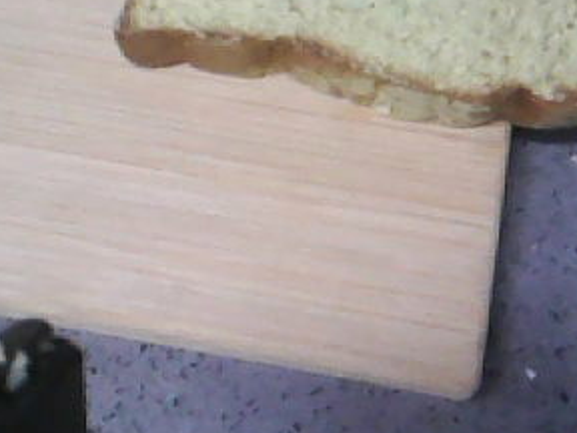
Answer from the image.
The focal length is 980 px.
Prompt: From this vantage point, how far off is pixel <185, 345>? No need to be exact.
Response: ~0.25m

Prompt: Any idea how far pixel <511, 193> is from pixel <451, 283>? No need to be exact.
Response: ~0.04m

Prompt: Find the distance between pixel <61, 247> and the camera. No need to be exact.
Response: ~0.25m

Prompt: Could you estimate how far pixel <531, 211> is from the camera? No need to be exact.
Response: ~0.26m

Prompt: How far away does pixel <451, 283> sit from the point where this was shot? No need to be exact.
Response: ~0.24m

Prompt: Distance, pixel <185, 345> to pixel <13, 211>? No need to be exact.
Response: ~0.06m

